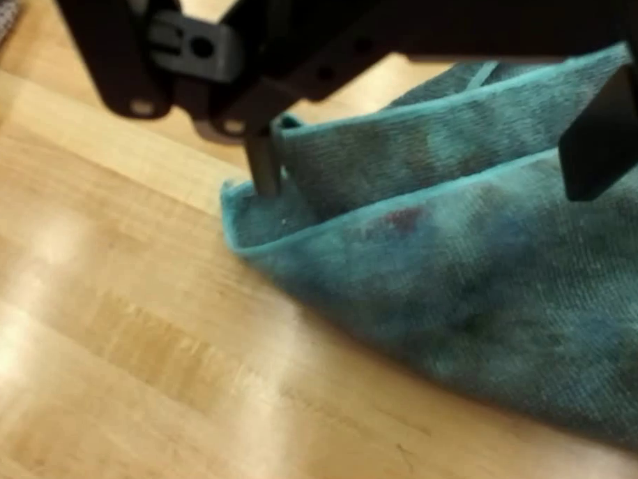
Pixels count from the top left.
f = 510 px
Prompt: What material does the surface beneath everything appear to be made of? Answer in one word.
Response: Wood

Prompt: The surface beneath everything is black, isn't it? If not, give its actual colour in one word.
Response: Tan

Prompt: Compute the norm of the vector from the crumpled teal cloth @ <510, 285> to the spot at <471, 112>. I need it in metres. A rough figure will do. Just the number.
Response: 0.06

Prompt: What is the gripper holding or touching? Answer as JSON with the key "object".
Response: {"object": "teal cloth"}

